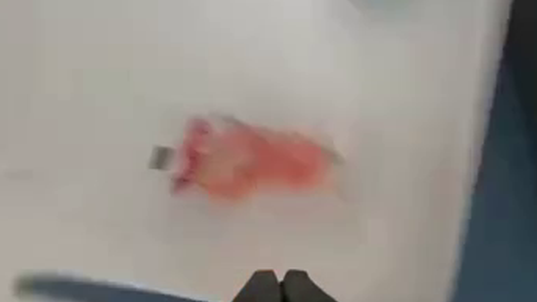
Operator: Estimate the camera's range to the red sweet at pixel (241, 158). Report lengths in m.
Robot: It's about 0.179 metres away.
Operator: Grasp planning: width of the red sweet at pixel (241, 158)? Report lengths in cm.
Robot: 2.5 centimetres, roughly.
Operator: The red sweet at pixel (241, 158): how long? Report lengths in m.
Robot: It's about 0.054 metres long.
